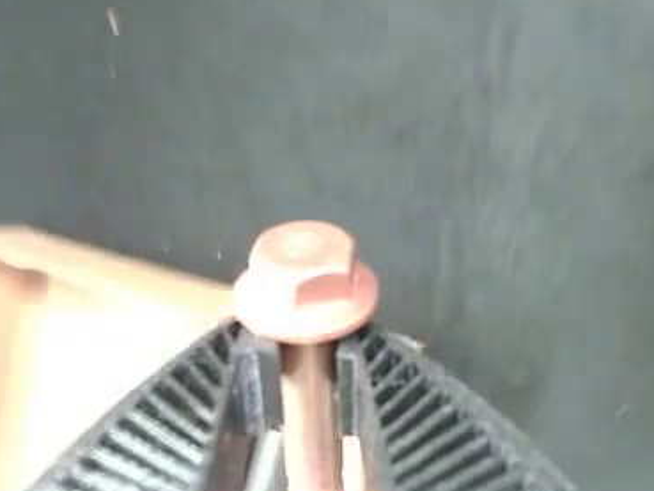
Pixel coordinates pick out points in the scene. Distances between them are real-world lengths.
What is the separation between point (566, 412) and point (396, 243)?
0.070 metres

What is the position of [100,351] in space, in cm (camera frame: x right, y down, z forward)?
(-8.2, 3.8, 29.8)

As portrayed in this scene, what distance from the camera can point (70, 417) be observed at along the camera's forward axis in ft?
0.990

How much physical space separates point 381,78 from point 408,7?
23 millimetres

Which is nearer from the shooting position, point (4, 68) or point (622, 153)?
point (622, 153)

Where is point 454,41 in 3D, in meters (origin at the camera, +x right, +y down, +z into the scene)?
(0.039, -0.062, 0.243)

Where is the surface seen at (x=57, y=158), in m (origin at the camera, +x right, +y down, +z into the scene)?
(-0.097, -0.031, 0.296)

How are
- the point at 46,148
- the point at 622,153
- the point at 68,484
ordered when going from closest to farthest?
the point at 68,484
the point at 622,153
the point at 46,148

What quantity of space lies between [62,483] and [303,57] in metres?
0.192

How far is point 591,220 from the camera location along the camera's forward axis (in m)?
0.227

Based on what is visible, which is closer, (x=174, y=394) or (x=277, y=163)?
(x=174, y=394)

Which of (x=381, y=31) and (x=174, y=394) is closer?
(x=174, y=394)

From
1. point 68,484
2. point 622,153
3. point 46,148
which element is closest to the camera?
point 68,484

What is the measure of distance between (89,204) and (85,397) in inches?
2.76

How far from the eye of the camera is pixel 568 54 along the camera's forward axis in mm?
230

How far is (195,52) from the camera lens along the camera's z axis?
277mm

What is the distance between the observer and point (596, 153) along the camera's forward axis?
227 millimetres

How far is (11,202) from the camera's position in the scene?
305 millimetres

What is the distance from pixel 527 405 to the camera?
233 millimetres

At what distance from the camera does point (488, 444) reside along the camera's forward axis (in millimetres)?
98

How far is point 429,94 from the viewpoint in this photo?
0.806ft

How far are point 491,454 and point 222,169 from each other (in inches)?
7.45

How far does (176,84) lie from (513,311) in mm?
137
